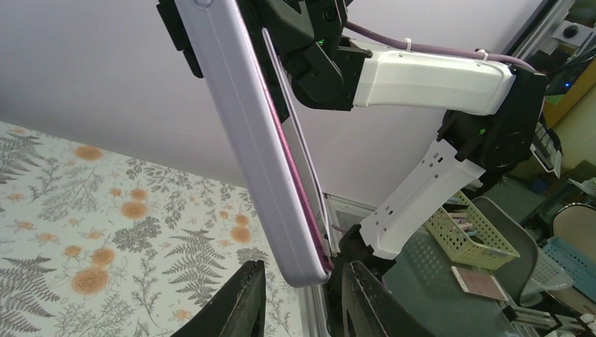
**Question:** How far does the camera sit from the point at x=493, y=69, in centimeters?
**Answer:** 32.0 cm from the camera.

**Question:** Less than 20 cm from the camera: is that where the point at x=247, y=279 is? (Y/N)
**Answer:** Y.

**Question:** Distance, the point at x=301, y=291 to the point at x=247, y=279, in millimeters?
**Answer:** I'd say 509 mm.

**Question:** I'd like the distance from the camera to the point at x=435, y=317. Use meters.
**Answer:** Approximately 0.630 m.

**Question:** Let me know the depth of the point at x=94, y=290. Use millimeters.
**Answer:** About 403 mm from the camera.

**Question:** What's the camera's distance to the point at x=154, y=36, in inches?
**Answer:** About 22.7 in from the camera.

